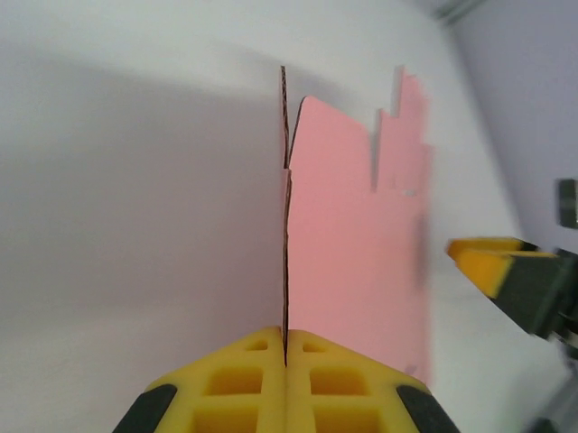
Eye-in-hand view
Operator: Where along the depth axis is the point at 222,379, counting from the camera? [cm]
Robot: 7 cm
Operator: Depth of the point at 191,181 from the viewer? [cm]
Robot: 26 cm
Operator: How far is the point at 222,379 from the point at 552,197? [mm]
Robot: 717 mm
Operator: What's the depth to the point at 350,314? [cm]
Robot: 30 cm
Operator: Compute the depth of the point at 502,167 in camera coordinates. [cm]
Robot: 67 cm
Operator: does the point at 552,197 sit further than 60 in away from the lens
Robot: no
